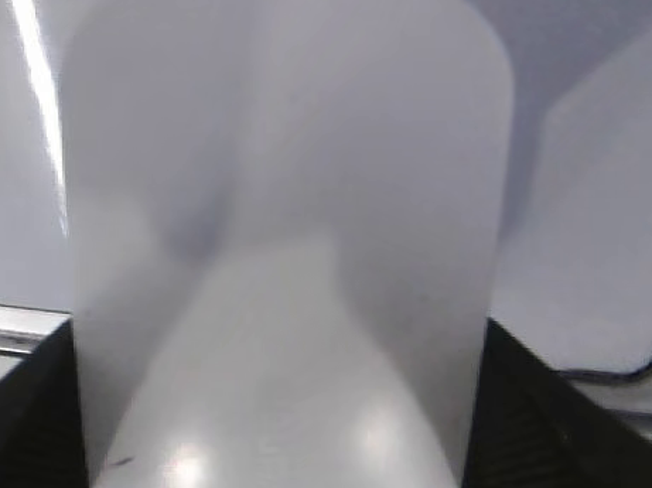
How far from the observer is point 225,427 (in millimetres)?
104

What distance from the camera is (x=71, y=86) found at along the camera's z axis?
85mm

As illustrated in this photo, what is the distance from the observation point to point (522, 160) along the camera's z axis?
0.156 metres

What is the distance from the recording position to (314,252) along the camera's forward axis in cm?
9.5

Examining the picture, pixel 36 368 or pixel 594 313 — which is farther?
pixel 594 313

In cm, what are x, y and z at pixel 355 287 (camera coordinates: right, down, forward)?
(0.4, 0.6, 9.8)

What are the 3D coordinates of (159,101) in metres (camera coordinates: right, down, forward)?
(-0.021, -0.018, 0.087)

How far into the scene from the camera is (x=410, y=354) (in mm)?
102

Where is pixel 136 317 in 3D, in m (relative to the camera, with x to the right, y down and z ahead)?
(-0.027, 0.010, 0.097)

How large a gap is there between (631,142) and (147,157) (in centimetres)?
10.6

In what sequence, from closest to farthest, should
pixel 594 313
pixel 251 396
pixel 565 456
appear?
pixel 565 456 < pixel 251 396 < pixel 594 313

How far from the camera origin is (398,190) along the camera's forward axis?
0.306 ft

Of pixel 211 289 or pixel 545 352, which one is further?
pixel 545 352

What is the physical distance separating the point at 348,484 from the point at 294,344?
26 mm

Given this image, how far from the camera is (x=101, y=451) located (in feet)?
0.343

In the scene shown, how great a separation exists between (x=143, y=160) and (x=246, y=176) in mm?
14

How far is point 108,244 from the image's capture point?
0.092 m

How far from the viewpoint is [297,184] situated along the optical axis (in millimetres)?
92

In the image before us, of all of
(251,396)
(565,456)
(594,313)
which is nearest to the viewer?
(565,456)

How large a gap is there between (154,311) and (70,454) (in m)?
0.024

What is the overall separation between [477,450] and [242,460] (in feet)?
0.116

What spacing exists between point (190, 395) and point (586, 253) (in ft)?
0.343

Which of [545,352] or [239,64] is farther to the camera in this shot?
[545,352]
